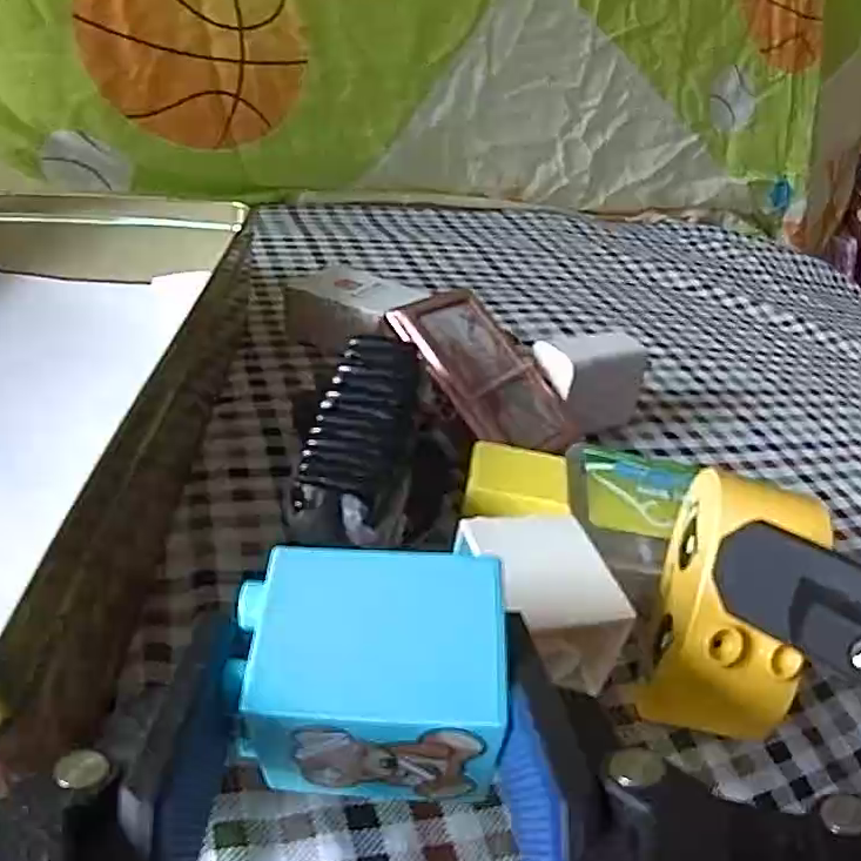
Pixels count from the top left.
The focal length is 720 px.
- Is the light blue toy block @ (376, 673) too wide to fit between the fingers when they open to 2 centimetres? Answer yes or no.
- Yes
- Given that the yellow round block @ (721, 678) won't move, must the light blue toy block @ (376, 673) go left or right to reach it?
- Right
